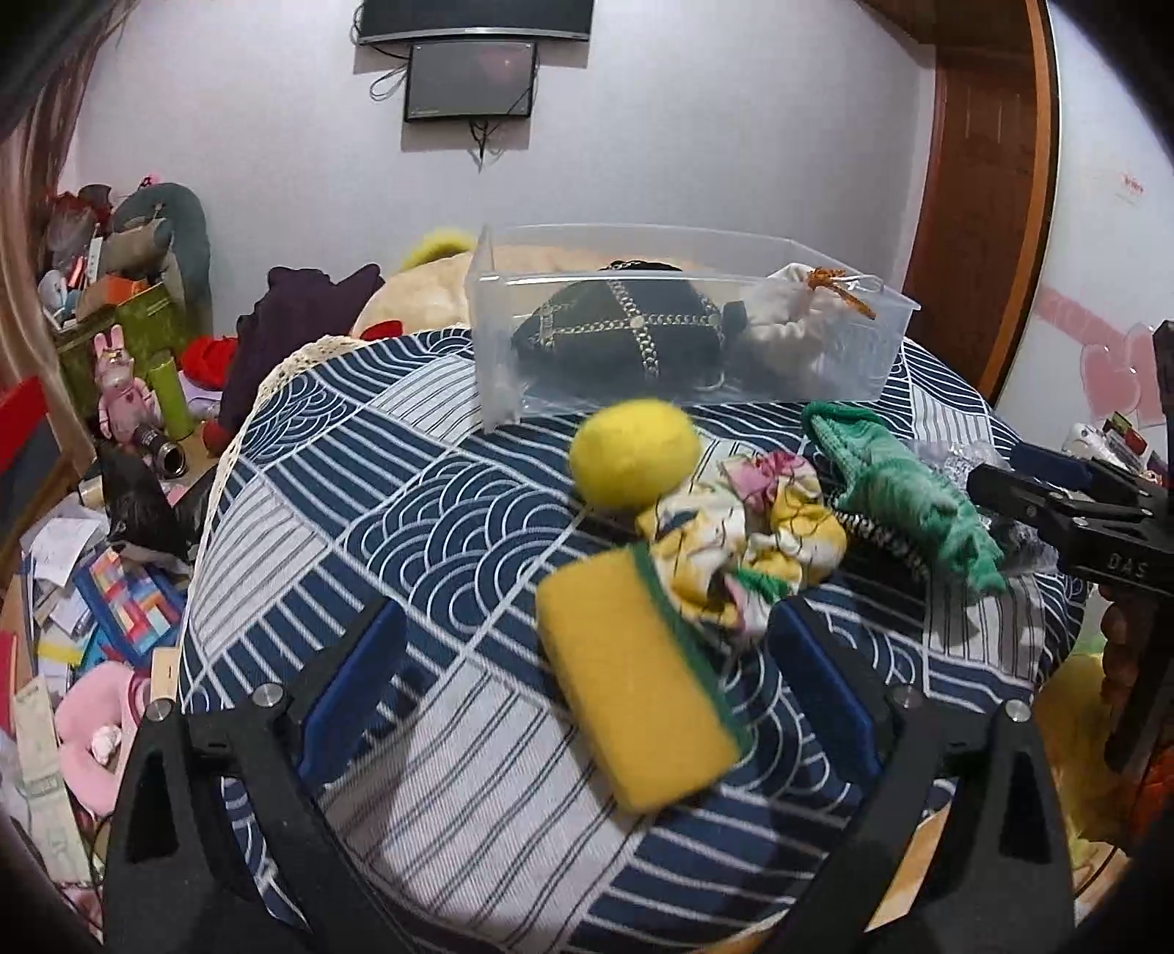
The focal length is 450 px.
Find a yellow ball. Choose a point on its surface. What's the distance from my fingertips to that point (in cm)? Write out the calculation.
Where the fingertips would meet: pixel (586, 592), depth ≈ 13.1 cm
Yellow ball: pixel (634, 452), depth ≈ 14.6 cm
Forward = object depth - fingertip depth = 14.6 - 13.1 = 1.5 cm
Right of the fingertips ≈ 1.5 cm
Down from the fingertips ≈ -4.2 cm
Distance = sqrt(forward^2 + right^2 + down^2) = sqrt(1.5^2 + 1.5^2 + (-4.2)^2) = 4.7 cm
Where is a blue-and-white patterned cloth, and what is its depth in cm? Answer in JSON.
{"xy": [412, 470], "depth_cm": 19.4}
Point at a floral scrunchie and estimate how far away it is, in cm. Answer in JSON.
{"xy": [742, 535], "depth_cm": 12.9}
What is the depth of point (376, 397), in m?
0.240
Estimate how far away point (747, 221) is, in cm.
151.4
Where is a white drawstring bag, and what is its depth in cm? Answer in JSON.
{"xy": [789, 335], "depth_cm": 20.6}
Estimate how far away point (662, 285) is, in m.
0.182
